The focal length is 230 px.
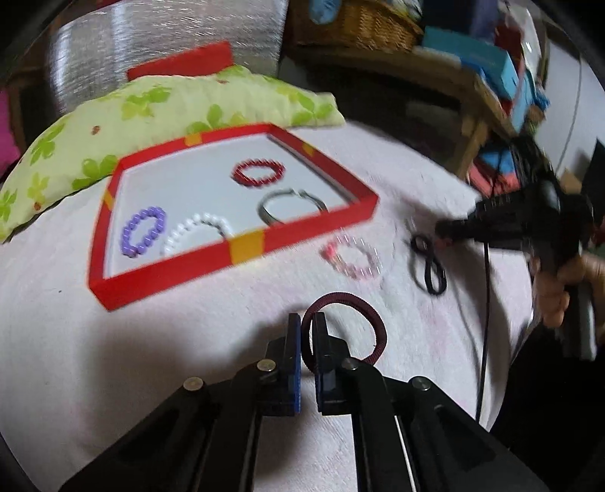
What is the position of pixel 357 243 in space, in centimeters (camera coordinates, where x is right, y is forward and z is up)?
(5.0, 20.7, 1.5)

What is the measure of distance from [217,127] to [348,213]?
1.012ft

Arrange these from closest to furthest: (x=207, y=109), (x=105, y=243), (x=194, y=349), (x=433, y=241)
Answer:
(x=194, y=349), (x=105, y=243), (x=433, y=241), (x=207, y=109)

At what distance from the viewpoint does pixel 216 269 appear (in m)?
0.166

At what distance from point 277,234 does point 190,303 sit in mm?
83

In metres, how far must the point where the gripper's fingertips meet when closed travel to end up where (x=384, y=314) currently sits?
0.069

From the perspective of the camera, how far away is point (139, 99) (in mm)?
270

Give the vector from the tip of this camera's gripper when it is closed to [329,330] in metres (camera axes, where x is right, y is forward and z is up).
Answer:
(0.019, 0.019, -0.012)

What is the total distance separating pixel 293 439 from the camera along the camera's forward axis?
10.1 cm

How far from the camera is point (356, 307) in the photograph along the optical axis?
133 millimetres

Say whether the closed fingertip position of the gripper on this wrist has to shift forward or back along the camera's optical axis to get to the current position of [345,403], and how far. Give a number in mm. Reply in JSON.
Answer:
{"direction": "back", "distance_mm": 65}

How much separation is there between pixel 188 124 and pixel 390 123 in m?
0.801

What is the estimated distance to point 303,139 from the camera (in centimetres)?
40.2

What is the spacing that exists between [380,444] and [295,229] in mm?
158

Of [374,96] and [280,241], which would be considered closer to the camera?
[280,241]

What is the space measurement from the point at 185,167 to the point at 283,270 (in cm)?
22.0

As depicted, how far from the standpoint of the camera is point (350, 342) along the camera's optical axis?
144 mm

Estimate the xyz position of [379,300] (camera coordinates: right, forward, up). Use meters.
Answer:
(0.059, 0.169, -0.031)

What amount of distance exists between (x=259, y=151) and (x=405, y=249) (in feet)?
0.810

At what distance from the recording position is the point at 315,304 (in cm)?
13.5

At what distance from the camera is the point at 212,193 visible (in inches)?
9.18

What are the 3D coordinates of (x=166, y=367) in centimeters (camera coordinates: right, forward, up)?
(-8.6, 11.6, -6.8)

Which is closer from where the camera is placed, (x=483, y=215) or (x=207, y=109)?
(x=483, y=215)

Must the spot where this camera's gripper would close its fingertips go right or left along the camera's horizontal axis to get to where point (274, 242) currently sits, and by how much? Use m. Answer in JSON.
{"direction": "left", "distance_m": 0.021}

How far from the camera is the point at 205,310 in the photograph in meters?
0.148

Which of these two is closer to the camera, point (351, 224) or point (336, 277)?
point (336, 277)

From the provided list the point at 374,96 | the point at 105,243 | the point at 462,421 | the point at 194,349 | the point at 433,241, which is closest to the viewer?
the point at 462,421
